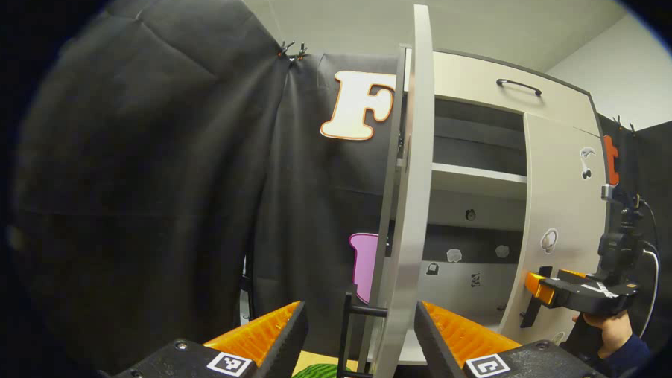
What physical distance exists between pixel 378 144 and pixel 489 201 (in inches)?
15.82

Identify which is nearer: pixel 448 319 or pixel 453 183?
pixel 448 319

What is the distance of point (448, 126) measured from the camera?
1.862 ft

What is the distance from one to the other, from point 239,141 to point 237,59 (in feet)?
0.880

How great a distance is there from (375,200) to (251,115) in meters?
0.464

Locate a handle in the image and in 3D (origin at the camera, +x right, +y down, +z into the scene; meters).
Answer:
[517,84], at (0.371, -0.263, 0.348)

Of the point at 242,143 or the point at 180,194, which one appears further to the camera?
the point at 242,143

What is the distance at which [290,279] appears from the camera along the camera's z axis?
0.677 m

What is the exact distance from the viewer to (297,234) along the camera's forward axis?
692 mm

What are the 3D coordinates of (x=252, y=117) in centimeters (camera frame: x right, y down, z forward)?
(-24.0, -23.0, 62.6)

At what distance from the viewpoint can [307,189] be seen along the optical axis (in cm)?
72.0

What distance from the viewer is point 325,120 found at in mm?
755

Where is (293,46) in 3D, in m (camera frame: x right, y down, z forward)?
(-0.215, -0.737, 0.895)

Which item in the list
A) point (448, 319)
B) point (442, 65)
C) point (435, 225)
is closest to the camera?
point (448, 319)

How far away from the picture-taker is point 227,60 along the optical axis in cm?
48.5

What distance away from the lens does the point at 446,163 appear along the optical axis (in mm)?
668

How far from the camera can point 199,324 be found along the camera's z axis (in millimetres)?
421

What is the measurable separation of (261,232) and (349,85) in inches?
24.54
